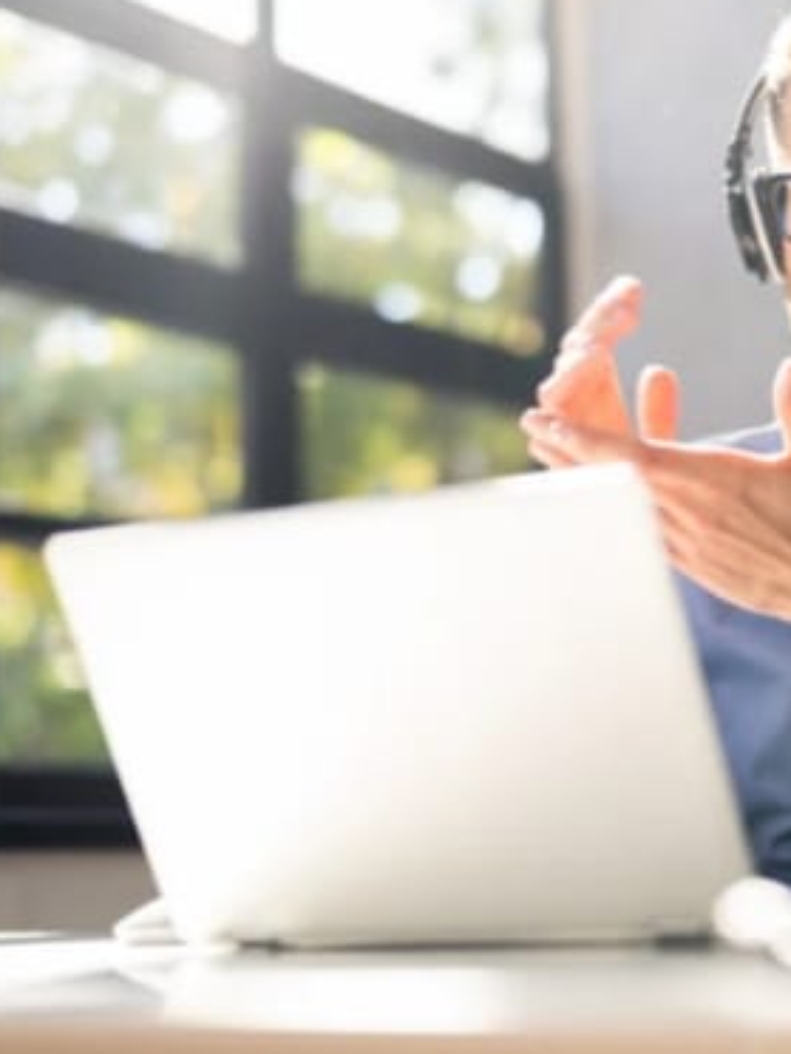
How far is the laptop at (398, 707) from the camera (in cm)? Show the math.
Opposite edges: (92, 703), (707, 703)
Physical size ≈ 24.7 cm
Size in pixels = 707 − 92 = 615 px
Focal length ≈ 3940 px
Distance from the camera = focal length × physical size ÷ size in pixels = 3940 × 24.7 ÷ 615 = 158.2 cm
